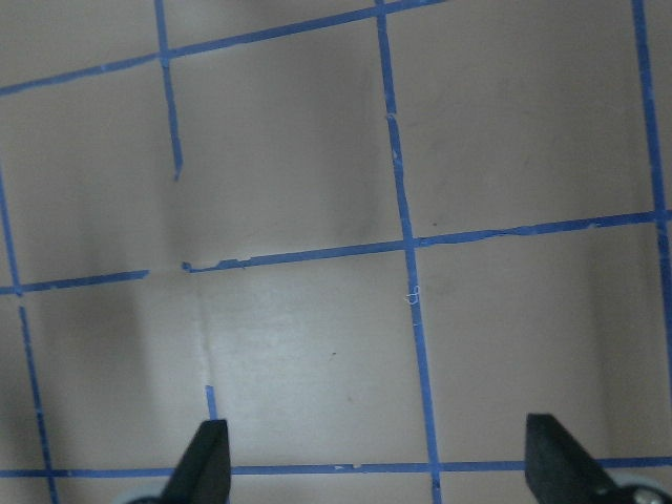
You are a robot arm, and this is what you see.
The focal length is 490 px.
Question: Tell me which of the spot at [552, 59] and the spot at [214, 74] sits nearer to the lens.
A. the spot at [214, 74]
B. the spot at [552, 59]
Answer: B

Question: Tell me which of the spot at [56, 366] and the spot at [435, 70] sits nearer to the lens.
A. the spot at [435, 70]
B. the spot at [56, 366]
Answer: A

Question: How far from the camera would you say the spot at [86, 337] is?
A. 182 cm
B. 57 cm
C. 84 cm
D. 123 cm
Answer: B

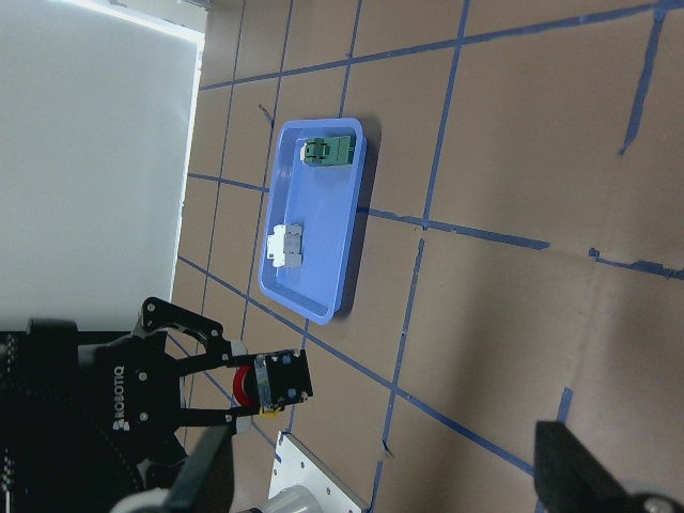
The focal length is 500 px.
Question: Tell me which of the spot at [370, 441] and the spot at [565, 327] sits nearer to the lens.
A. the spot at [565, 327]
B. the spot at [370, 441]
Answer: A

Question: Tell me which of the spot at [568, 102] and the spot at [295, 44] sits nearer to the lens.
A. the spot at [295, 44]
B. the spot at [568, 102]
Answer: B

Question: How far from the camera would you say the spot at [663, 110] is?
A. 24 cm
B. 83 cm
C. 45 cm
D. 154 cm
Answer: C

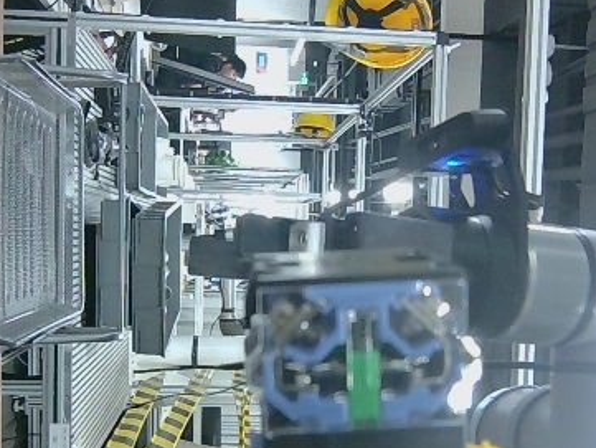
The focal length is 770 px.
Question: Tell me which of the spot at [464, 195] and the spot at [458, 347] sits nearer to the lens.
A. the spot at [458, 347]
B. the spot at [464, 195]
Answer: A

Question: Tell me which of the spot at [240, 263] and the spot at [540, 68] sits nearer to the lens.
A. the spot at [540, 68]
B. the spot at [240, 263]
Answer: B

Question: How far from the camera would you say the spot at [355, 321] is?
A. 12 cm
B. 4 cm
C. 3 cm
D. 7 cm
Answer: A

